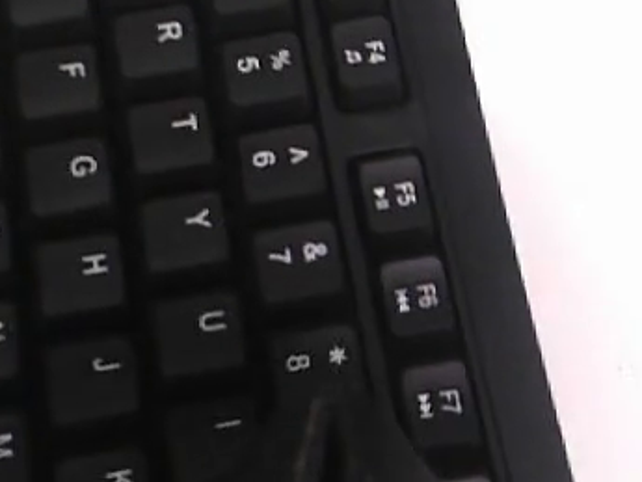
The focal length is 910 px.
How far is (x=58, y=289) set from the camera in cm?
16.0

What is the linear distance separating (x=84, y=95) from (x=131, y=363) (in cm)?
5.1

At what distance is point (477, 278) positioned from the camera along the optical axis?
0.528 ft

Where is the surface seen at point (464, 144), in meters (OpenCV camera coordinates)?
(0.026, -0.018, 0.168)

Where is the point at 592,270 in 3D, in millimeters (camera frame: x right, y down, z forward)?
(54, 6, 183)

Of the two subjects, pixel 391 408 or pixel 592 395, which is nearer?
pixel 391 408

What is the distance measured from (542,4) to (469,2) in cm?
1.6

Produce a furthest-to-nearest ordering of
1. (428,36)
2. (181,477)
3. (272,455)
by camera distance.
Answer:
(428,36)
(181,477)
(272,455)

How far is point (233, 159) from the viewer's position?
0.168 m

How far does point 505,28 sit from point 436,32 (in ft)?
0.088

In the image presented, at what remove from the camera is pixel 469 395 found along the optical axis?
0.153 meters

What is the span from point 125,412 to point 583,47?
0.392ft

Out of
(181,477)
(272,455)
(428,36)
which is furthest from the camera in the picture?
(428,36)

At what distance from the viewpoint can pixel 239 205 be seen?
0.541 feet

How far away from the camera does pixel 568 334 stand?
179 mm

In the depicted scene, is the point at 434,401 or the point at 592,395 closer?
the point at 434,401

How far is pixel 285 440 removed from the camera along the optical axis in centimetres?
10.0

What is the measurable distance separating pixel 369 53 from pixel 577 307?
6.4 centimetres

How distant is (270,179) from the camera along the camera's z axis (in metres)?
0.164

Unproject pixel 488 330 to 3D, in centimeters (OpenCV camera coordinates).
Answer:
(2.9, 1.5, 15.8)

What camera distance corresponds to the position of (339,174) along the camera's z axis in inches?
6.58

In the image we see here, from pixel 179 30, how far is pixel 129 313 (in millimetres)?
54
